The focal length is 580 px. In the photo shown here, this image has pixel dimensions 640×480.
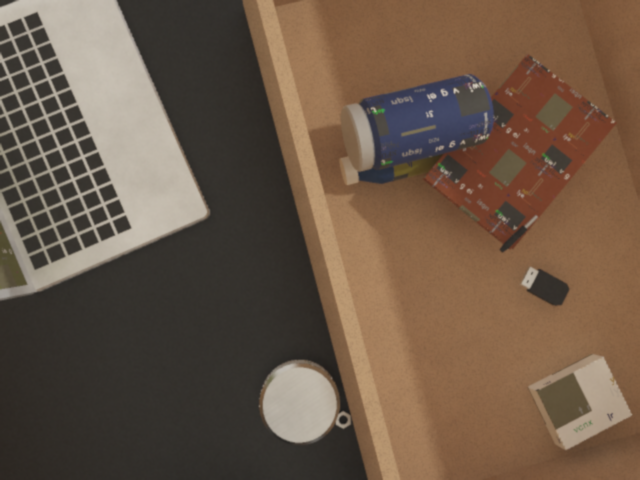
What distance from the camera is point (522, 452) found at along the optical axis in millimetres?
648

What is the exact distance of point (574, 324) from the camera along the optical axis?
662 millimetres

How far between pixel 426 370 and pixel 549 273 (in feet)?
0.591

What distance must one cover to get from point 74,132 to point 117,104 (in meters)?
0.056

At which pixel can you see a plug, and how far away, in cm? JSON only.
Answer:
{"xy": [545, 286], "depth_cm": 65.3}

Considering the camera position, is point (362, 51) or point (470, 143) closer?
point (470, 143)

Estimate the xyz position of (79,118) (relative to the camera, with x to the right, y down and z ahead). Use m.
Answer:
(-0.264, -0.133, 0.636)

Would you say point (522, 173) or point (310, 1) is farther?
point (310, 1)

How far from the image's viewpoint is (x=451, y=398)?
648 mm

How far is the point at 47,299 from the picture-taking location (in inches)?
24.92

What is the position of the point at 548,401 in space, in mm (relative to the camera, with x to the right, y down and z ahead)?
(247, 175, 628)

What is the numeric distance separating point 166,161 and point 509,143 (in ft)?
1.211

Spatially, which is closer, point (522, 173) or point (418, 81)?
point (522, 173)

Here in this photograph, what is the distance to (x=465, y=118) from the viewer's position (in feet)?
1.779

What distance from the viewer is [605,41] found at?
662 millimetres

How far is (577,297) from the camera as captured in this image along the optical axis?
664 millimetres

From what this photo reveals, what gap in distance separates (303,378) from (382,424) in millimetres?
192

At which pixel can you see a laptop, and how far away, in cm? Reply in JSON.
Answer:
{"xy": [81, 146], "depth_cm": 63.4}

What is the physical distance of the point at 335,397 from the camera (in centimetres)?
60.9
